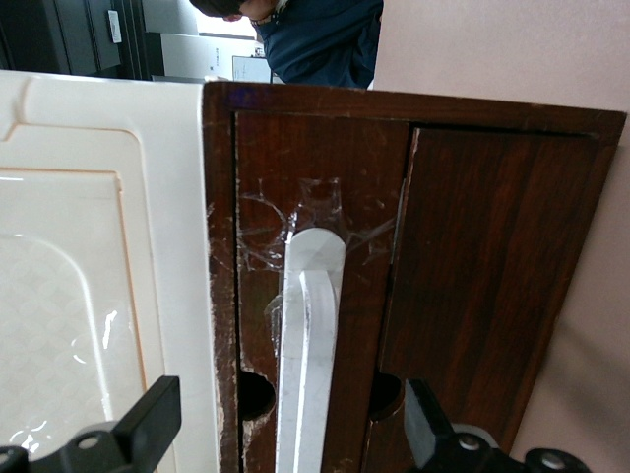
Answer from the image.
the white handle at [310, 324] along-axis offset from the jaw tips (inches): 0.4
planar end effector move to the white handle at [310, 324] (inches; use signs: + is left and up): (-0.3, 0.6)
